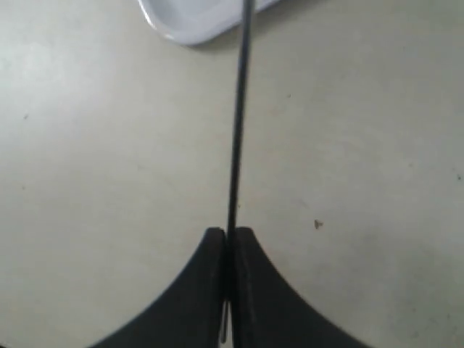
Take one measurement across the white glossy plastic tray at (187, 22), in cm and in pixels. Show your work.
Actual span ≈ 5.6 cm
Edge pixels: (148, 22), (238, 22)
Span in the image = 238 − 148 = 90 px
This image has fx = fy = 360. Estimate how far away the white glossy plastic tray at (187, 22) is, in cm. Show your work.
Depth = focal length × actual span ÷ span in the image = 360 × 5.6 ÷ 90 = 22.4 cm
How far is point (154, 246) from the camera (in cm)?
22.1
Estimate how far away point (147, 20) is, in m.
0.22
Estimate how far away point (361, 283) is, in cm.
18.8
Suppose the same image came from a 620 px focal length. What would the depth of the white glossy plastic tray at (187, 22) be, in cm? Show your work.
Depth = focal length × actual span ÷ span in the image = 620 × 5.6 ÷ 90 = 38.6 cm
